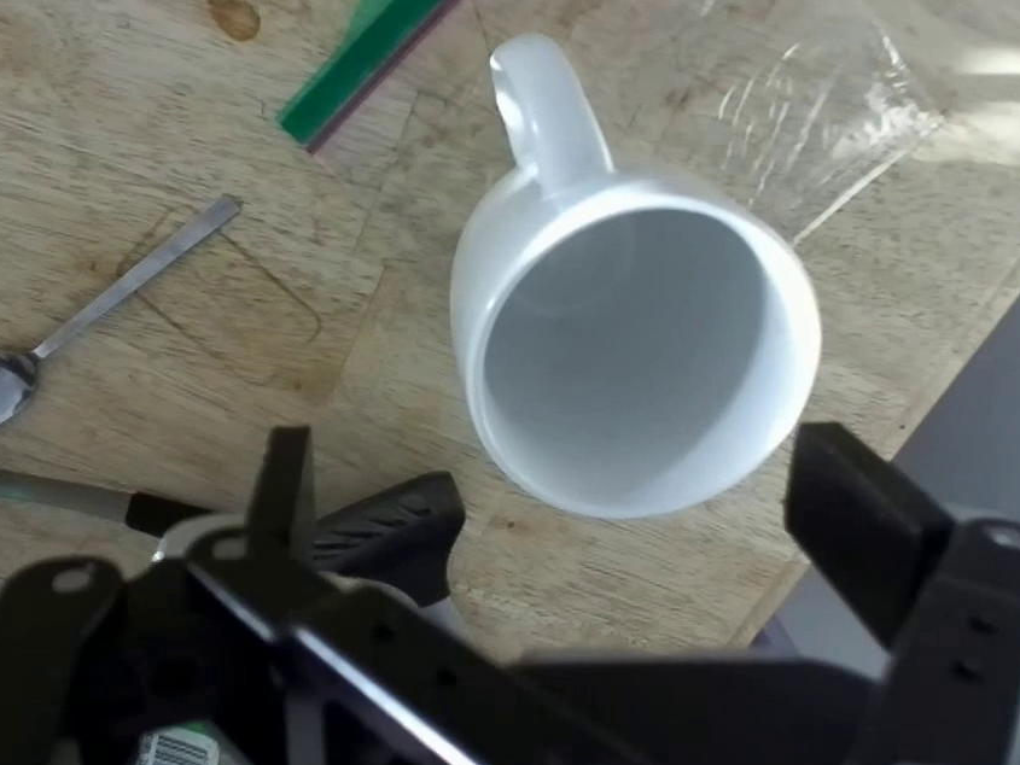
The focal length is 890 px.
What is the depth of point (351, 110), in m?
0.306
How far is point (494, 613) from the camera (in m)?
0.408
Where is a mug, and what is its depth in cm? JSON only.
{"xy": [634, 309], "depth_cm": 31.5}
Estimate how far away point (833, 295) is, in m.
0.341
